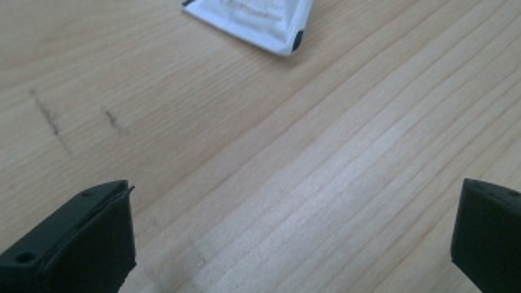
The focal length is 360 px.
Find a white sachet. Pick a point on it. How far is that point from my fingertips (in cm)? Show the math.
Where the fingertips would meet: pixel (284, 198), depth ≈ 11.4 cm
White sachet: pixel (257, 7), depth ≈ 17.0 cm
Forward = object depth - fingertip depth = 17.0 - 11.4 = 5.6 cm
Right of the fingertips ≈ -0.8 cm
Down from the fingertips ≈ -8.7 cm
Total distance = sqrt(forward^2 + right^2 + down^2) = sqrt(5.6^2 + (-0.8)^2 + (-8.7)^2) = 10.4 cm
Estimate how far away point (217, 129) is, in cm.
14.9
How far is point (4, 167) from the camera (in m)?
0.14
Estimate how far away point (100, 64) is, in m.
0.17
